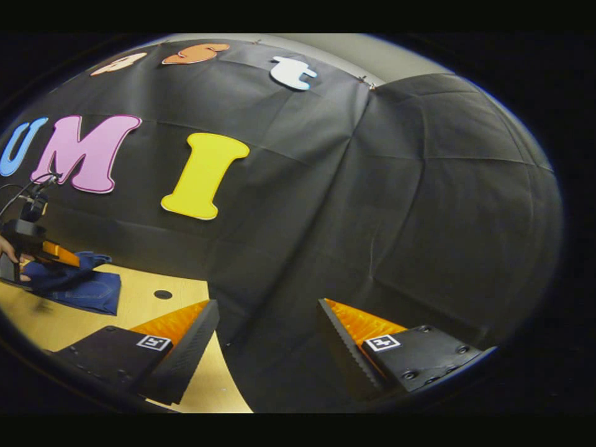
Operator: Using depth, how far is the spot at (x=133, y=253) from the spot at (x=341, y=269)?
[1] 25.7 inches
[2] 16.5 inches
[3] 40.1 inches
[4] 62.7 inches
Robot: 1
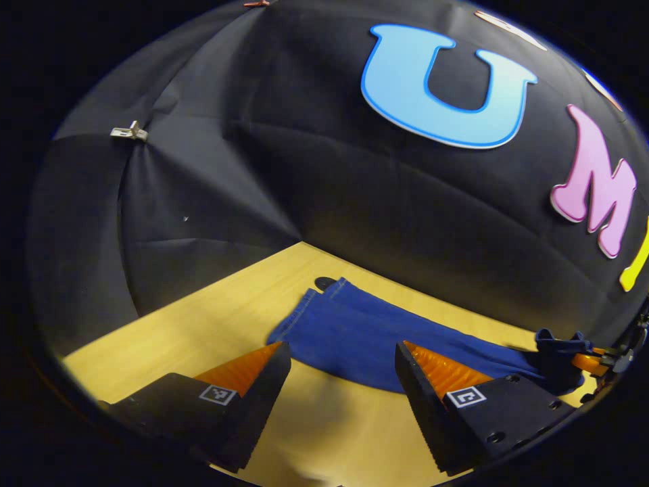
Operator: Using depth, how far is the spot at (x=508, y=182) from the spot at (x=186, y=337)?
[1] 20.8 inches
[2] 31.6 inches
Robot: 1
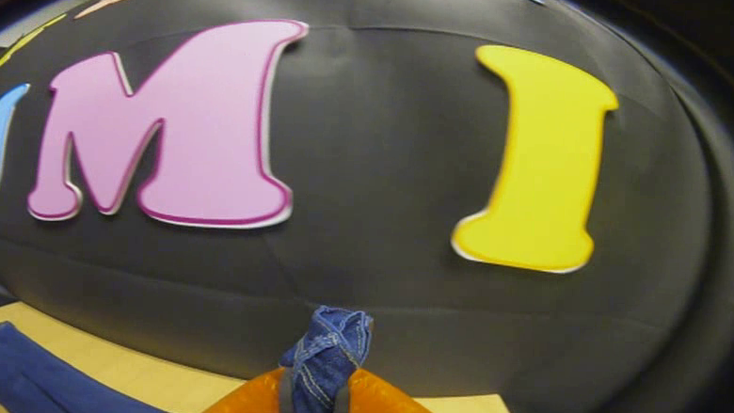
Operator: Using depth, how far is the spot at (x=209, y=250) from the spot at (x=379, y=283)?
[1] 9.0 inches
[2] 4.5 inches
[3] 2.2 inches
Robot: 1
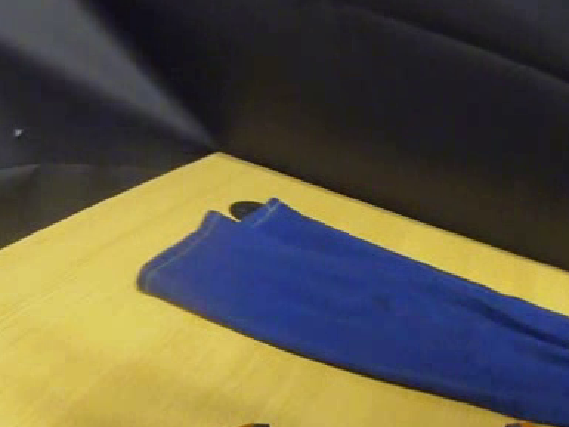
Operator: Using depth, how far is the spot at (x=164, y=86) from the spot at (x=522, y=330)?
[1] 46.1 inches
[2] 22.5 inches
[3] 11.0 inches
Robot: 2
